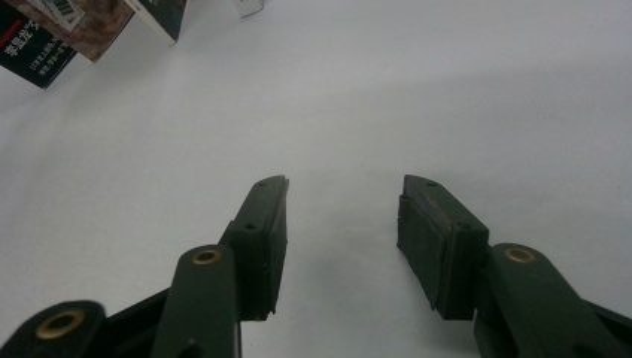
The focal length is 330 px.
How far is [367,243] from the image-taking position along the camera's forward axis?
0.389ft

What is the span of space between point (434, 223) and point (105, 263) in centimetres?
16.7

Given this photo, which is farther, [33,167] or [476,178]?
[33,167]

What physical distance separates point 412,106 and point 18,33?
0.32m

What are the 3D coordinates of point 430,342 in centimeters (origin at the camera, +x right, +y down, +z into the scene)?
(3.5, 5.0, 9.8)

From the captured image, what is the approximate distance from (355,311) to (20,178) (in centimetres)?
26.9

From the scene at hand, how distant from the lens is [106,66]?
26.2 centimetres

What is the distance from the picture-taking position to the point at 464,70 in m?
0.13

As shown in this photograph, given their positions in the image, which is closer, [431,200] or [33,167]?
[431,200]

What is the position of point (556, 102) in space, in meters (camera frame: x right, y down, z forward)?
(0.085, -0.028, 0.114)

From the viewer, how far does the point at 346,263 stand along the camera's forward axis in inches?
4.66

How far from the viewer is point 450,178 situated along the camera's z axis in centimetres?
11.7

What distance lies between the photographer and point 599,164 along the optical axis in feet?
0.33

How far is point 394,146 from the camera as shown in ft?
0.43

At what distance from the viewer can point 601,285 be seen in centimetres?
8.9

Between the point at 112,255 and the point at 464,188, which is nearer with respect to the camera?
the point at 464,188

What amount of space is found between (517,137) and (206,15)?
0.22m
